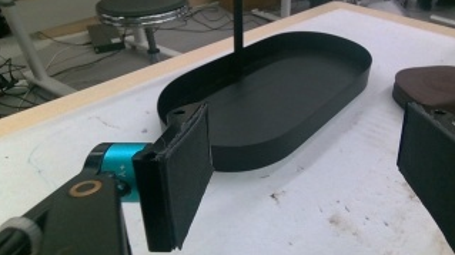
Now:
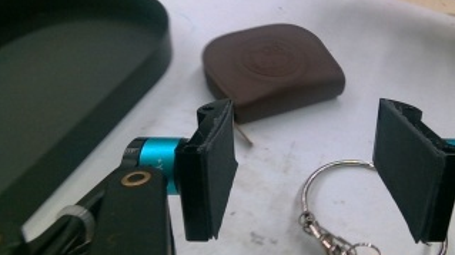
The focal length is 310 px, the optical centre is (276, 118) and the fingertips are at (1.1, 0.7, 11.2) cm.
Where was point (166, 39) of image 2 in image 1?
[368, 69]
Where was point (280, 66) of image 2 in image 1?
[452, 88]
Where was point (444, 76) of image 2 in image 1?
out of view
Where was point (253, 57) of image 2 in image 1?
[431, 81]
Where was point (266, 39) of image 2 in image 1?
[440, 73]
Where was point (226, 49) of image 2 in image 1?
[412, 75]
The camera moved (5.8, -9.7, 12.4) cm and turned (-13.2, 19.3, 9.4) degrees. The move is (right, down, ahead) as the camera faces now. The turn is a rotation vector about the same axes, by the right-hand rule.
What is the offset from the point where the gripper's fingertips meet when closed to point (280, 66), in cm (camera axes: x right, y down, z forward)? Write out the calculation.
Match in image 1: (452, 88)
Lens distortion: small
Without the rotation = (452, 88) rotated by (13.2, -19.3, -9.4) degrees = (326, 2)
Shift in y = 2 - 66 = -64 px
Pixels from centre = 2 - 118 = -116 px
Depth = (focal length * move down - pixels from centre * move ahead) / shift = (310 * (-9.7) - (-116) * 12.4) / (-64) = (-3007 - (-1438.4)) / (-64) = -1568.6 / (-64) = 24.5 cm
Right of the camera = (x - centre x) * depth / focal length = (280 - 276) * 24.5 / 310 = 0.3 cm
Down from the camera = (y - centre y) * depth / focal length = (66 - 118) * 24.5 / 310 = -4.1 cm
Offset = (right, down, depth) - fingertips = (0.3, -4.1, 24.5) - (1.1, 0.7, 11.2) = (-0.8, -4.8, 13.3) cm
Between the fingers? no
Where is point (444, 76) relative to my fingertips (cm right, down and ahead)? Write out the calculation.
Match in image 1: out of view, so can't triangulate
Depth ≈ 31.5 cm
Right of the camera = (x - centre x) * depth / focal length = (444 - 276) * 31.5 / 310 = 17.1 cm
Down from the camera = (y - centre y) * depth / focal length = (76 - 118) * 31.5 / 310 = -4.3 cm
Offset = (right, down, depth) - fingertips = (17.1, -4.3, 31.5) - (1.1, 0.7, 11.2) = (16.0, -5.0, 20.3) cm
Between the fingers? no
